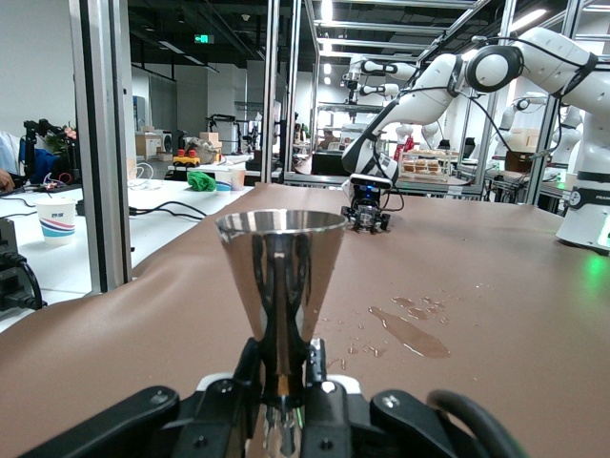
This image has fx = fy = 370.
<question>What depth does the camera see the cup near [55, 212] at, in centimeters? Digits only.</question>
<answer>71.4</answer>
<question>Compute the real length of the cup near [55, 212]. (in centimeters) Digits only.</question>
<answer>9.5</answer>
